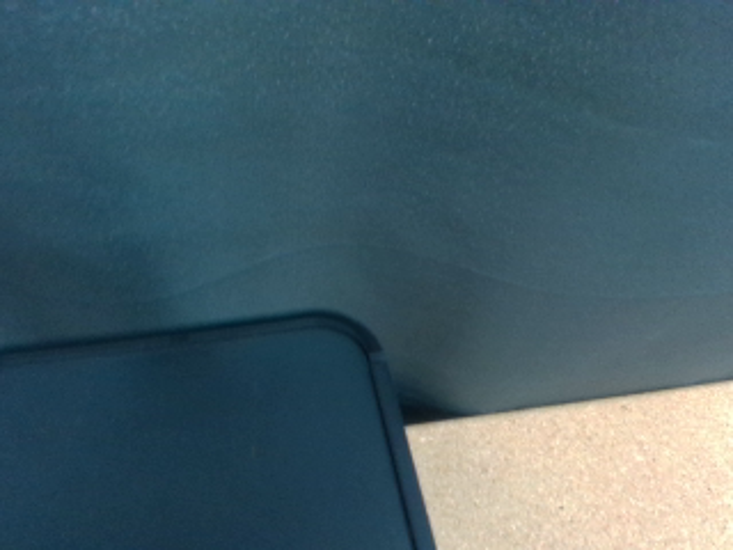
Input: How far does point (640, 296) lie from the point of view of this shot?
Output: Point (640, 296) sits about 38.3 cm away.
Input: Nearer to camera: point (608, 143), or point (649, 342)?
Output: Point (608, 143) is the nearer one.
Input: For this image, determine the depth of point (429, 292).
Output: Around 39.5 cm.
